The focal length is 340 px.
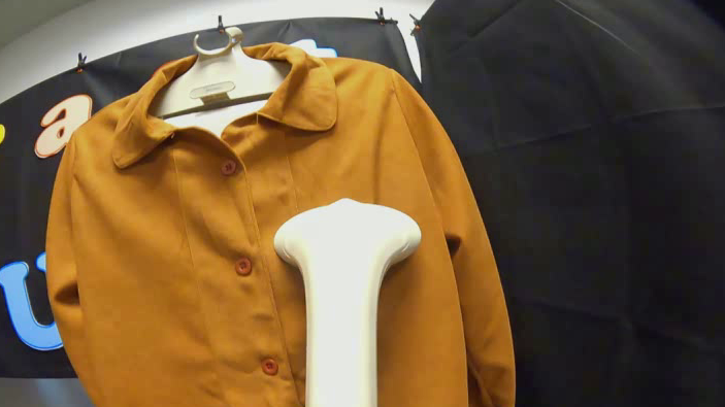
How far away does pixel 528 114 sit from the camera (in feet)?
2.174

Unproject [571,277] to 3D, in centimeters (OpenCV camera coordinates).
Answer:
(40.2, 13.6, 54.3)

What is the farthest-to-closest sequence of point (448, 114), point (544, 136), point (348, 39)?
1. point (348, 39)
2. point (448, 114)
3. point (544, 136)

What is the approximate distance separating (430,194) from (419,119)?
9.9 centimetres

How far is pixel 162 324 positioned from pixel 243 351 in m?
0.083

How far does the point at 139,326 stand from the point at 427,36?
4.067ft

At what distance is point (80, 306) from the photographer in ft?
0.762

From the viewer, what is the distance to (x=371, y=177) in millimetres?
306

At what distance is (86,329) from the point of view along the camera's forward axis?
22.5 centimetres

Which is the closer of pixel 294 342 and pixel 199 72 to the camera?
pixel 294 342

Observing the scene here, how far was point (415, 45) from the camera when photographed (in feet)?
3.771

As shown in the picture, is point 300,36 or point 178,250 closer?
point 178,250

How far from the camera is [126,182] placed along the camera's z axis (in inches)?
10.80

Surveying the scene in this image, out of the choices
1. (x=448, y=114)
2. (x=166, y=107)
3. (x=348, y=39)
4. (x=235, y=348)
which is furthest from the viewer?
(x=348, y=39)

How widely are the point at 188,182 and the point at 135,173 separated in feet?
0.209

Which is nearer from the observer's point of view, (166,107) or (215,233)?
(215,233)

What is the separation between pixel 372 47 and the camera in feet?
3.560

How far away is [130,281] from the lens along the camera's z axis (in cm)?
25.1

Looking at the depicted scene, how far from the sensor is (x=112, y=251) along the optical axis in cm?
25.5

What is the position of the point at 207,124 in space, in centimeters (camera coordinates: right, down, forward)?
(-14.7, -9.7, 30.1)

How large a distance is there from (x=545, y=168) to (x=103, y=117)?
741 mm

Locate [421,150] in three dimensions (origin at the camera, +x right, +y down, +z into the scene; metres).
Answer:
(0.059, -0.063, 0.336)

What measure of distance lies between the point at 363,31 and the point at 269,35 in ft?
1.084
